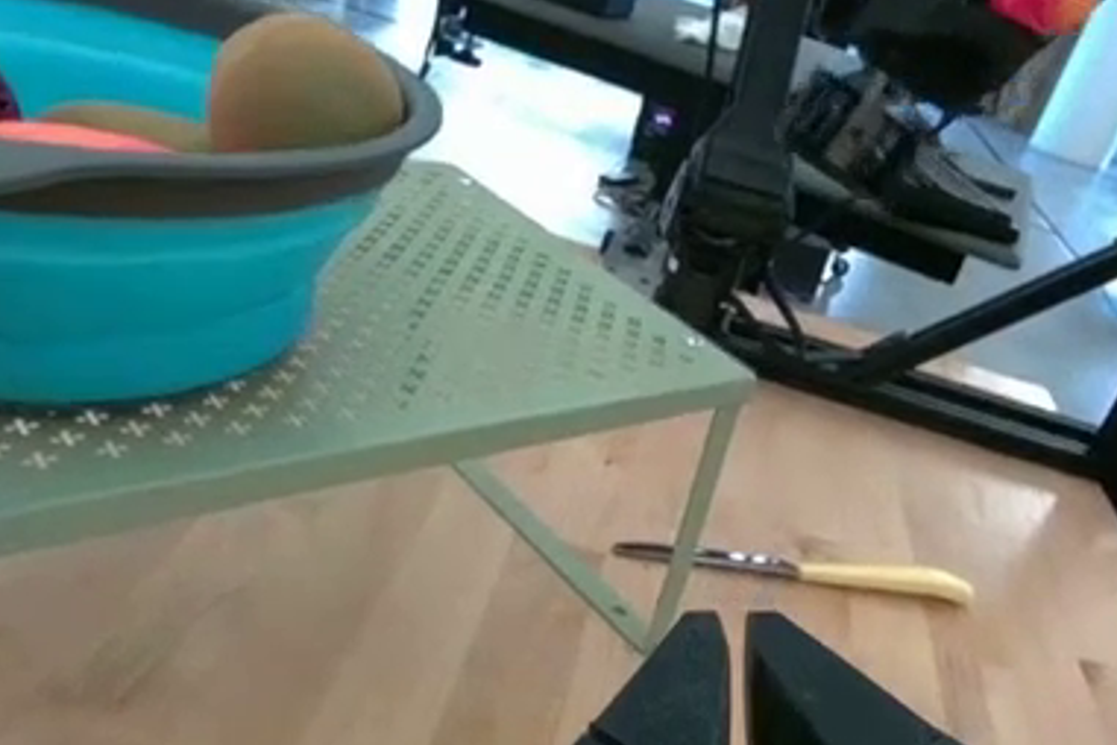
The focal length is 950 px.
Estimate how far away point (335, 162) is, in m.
0.211
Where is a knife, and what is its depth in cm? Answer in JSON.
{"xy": [916, 582], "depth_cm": 54.7}
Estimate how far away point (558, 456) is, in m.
0.575
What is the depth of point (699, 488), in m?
0.404
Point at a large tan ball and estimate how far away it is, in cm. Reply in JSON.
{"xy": [303, 86], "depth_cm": 25.0}
